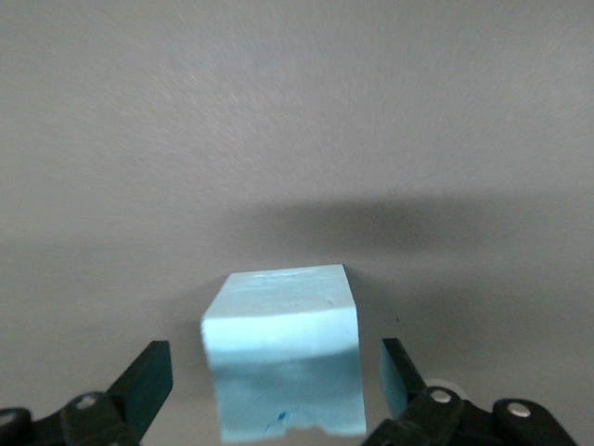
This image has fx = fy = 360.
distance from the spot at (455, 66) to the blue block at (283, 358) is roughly 160 mm
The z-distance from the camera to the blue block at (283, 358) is 139 mm.
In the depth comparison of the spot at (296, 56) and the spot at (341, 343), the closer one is the spot at (341, 343).
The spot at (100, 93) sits 181 mm from the camera.
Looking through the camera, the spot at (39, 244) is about 194 mm away.
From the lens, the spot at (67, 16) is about 176 mm away.
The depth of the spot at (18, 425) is 97 mm.
